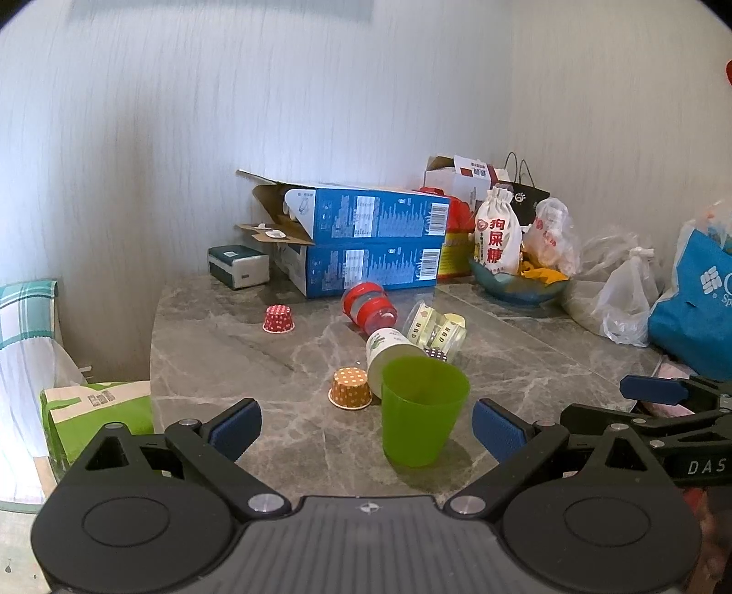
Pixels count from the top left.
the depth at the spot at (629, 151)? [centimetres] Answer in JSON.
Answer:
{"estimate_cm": 68.1}
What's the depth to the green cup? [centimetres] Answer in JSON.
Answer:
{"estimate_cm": 25.2}
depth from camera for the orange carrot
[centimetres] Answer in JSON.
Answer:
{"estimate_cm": null}
